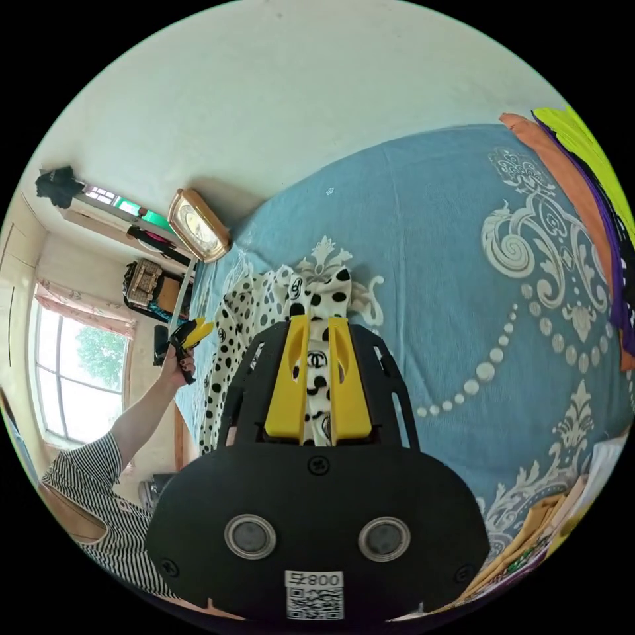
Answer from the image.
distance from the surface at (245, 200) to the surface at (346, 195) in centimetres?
52.3
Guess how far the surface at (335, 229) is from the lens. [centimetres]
33.4
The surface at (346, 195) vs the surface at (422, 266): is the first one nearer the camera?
No.
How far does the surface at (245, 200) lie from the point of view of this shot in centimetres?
62.7
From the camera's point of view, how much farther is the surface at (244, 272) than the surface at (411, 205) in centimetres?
32.3
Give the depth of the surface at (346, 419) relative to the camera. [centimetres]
6.3
